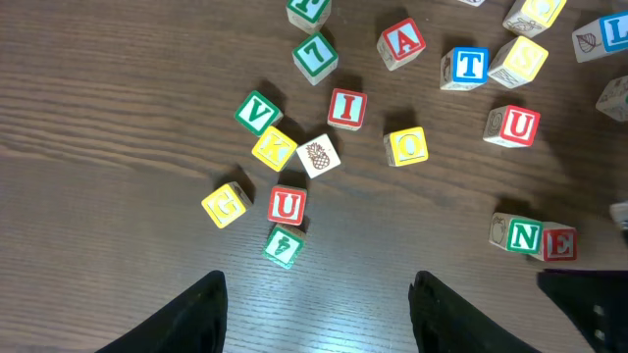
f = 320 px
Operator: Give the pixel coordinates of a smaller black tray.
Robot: I don't see the smaller black tray anywhere in the frame.
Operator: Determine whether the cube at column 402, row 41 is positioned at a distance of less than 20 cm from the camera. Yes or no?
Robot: No.
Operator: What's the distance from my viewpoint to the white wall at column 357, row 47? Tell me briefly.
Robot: The camera can't see the white wall from here.
